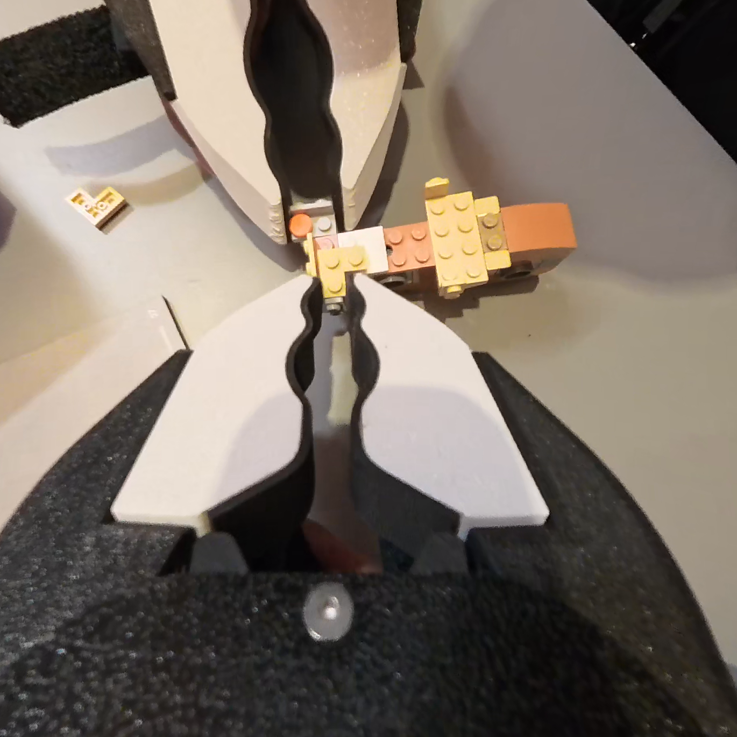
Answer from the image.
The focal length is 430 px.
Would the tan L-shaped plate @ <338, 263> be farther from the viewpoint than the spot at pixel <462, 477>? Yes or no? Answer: Yes.
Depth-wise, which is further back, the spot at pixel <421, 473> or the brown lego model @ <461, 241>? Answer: brown lego model @ <461, 241>
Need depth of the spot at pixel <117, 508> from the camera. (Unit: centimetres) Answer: 6.4
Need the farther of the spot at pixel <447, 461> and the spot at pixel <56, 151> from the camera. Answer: spot at pixel <56, 151>
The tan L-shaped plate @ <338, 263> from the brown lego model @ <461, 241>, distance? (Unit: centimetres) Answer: 4.2
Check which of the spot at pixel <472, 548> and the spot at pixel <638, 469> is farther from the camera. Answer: spot at pixel <638, 469>
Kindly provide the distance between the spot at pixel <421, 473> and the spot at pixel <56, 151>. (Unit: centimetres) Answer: 19.5
